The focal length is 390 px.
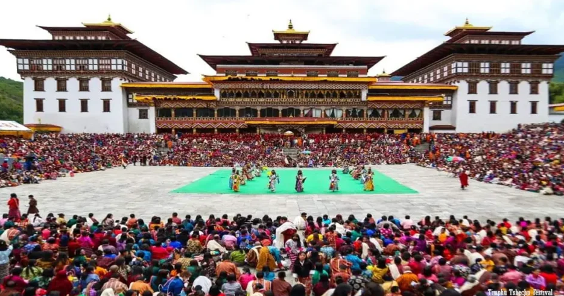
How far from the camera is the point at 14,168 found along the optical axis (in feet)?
89.2

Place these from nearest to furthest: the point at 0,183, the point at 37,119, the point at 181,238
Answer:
the point at 181,238 → the point at 0,183 → the point at 37,119

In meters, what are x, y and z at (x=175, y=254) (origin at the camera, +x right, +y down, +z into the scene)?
(-2.42, 2.42, 8.76)

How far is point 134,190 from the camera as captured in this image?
21725mm

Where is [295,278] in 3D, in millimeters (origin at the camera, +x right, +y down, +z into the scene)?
(290, 2858, 8427)

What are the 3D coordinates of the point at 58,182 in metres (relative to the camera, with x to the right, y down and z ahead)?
(-14.70, 2.26, 25.49)

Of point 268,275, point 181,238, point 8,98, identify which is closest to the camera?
point 268,275

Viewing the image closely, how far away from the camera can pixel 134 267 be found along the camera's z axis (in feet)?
24.7

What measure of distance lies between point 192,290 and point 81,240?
4258 mm

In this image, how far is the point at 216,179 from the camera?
2734 cm

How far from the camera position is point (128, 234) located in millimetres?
10178

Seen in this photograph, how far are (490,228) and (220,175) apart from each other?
21.5 meters

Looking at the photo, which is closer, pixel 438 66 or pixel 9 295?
pixel 9 295

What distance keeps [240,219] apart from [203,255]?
329 cm

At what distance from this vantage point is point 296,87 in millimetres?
48867

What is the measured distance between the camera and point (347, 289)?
234 inches

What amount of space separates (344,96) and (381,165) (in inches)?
576

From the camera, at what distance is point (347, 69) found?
5144 centimetres

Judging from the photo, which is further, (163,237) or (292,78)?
(292,78)

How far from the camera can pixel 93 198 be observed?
766 inches

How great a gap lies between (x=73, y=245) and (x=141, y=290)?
3657mm

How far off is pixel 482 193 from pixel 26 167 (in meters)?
30.2
